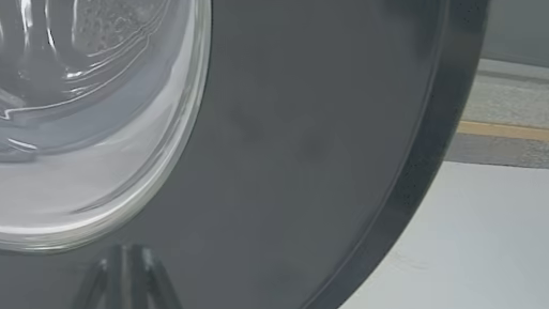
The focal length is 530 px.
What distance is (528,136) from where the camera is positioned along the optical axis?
4.869ft

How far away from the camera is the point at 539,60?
174.3 cm

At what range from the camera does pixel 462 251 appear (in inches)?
44.16

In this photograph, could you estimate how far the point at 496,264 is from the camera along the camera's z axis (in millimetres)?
1115

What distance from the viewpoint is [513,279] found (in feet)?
3.56
